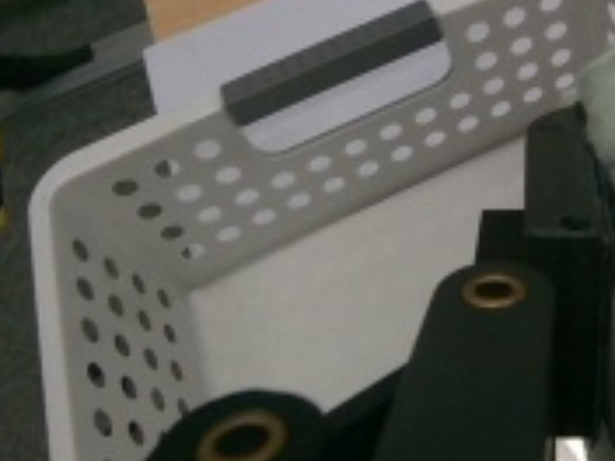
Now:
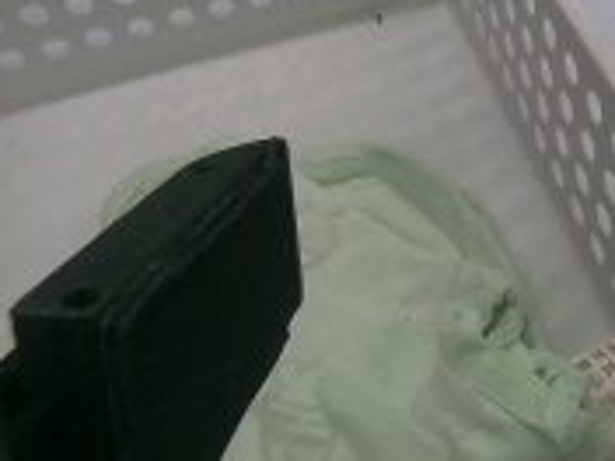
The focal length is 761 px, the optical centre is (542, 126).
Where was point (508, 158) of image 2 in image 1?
out of view
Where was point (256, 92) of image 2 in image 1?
[445, 227]
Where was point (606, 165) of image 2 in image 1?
out of view
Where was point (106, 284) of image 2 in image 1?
on the gripper
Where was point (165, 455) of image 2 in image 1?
on the gripper
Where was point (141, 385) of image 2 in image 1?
on the gripper
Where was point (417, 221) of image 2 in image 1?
out of view
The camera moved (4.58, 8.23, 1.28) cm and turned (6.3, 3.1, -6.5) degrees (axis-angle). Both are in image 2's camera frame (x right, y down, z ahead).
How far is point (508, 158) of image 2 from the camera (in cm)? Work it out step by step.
Same point in image 1: out of view, so can't triangulate
Depth by eye ≈ 26.9 cm
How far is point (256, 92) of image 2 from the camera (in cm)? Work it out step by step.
Same point in image 1: (445, 227)
Lens distortion: small
Corrected for the turn = (445, 227) rotated by (-6.3, -3.1, 6.5) degrees = (384, 300)
Shift in y = 300 - 92 = 208 px
Pixels from centre = 300 - 126 = 174 px
Depth = (focal length · move down - pixels from centre · move ahead) / shift = (761 · 8.23 - 174 · 1.28) / 208 = (6263.03 - 222.72) / 208 = 6040.31 / 208 = 29.0 cm
